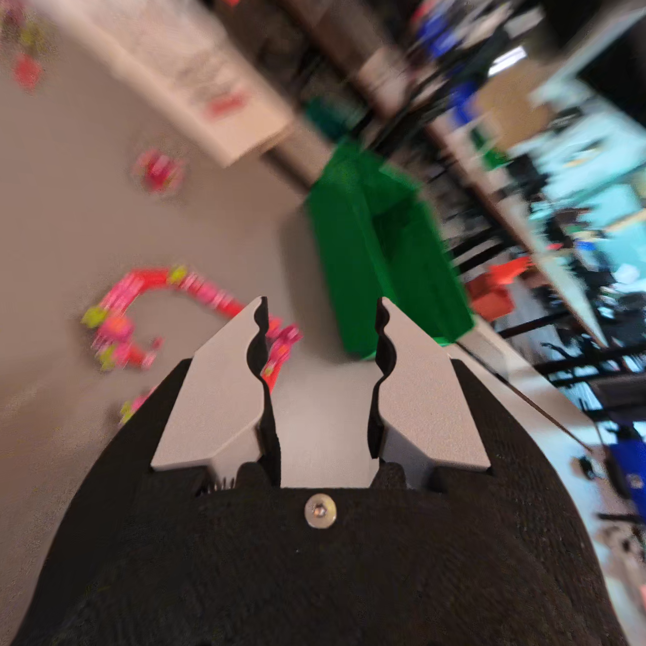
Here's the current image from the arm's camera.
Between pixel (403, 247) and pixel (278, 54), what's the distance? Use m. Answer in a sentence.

The distance from pixel (403, 247) to pixel (278, 54) is 2.502 m.

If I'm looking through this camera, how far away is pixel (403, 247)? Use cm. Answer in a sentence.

The distance from the camera to pixel (403, 247) is 51.9 cm.

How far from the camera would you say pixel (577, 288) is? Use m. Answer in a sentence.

The range from the camera to pixel (577, 288) is 2.550 m.

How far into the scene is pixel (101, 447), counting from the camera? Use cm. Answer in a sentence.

The distance from the camera to pixel (101, 447) is 19.5 cm.

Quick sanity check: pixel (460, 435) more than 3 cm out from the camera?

Yes.

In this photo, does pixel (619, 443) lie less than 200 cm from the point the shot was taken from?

Yes.

